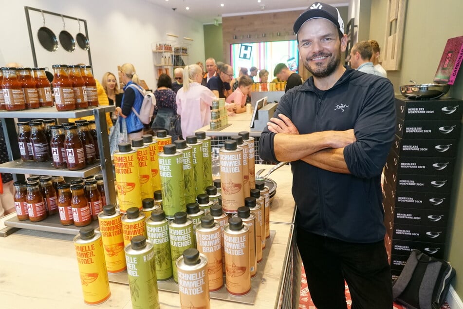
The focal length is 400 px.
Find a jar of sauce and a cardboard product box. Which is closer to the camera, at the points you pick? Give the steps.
Jar of sauce: at (63, 88), depth: about 154.2 cm
Cardboard product box: at (418, 165), depth: about 221.9 cm
Comparison: 154.2 < 221.9
Answer: jar of sauce
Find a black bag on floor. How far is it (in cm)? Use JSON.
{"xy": [423, 281], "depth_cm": 208.3}
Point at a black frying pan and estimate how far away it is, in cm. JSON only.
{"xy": [47, 37], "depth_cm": 440.8}
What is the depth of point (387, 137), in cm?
146.6
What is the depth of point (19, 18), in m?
4.031
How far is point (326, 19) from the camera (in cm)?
154.9
